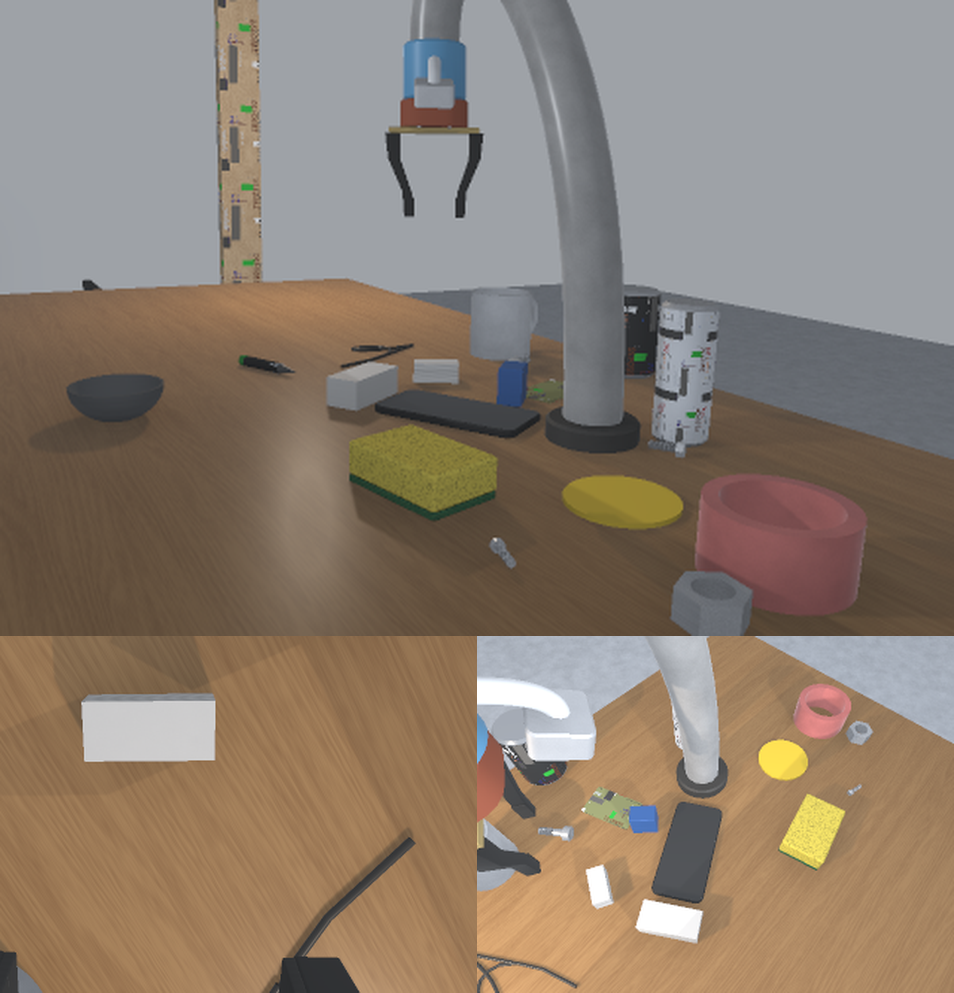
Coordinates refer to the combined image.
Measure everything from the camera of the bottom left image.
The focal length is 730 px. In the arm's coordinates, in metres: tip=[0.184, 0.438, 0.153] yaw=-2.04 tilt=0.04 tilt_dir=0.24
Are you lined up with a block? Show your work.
Block: pixel (148, 726)
Spot straight below the gripper: (165, 763)
Offset right in the image ≈ -0.007 m
Offset up in the image ≈ 0.019 m
Image right, in the arm's axes = (cos(yaw), sin(yaw)) = (cos(-2.04), sin(-2.04)) = (-0.452, -0.892)
Image up, in the arm's axes = (-sin(yaw), cos(yaw)) = (0.892, -0.452)
Move = offset right · image right + offset up · image up = -0.007 · (-0.452, -0.892) + 0.019 · (0.892, -0.452) = (0.020, -0.002) m
Goal = tip + move = (0.184, 0.438) + (0.020, -0.002) = (0.204, 0.436) m
Length of the move = √(0.020² + (-0.002)²) = 0.02010 m
Lined up (within 0.02 m)? 0.02010 ≥ 0.02, so no
